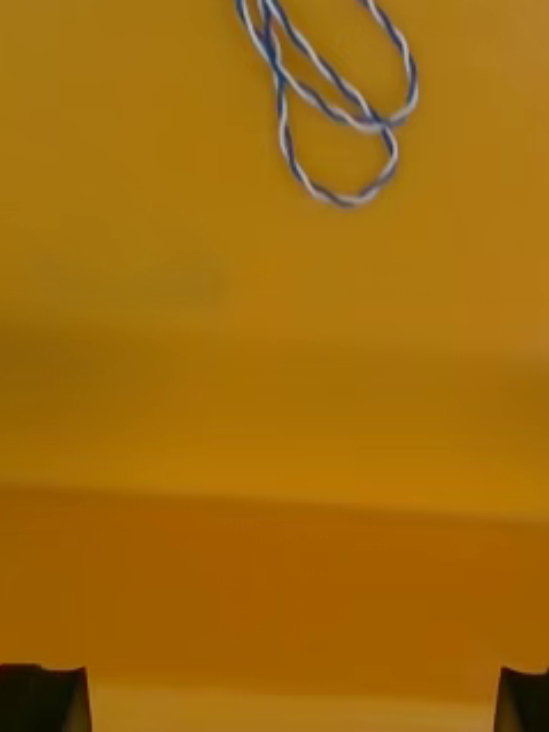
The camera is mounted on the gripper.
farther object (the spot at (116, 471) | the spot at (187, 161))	The spot at (116, 471).
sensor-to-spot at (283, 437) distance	25.0 cm.
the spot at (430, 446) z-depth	25.1 cm.
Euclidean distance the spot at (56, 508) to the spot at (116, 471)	1.9 cm.
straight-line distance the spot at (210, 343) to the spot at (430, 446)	6.7 cm.
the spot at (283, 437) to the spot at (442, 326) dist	5.2 cm.
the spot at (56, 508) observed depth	25.4 cm.
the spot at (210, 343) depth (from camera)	23.8 cm.
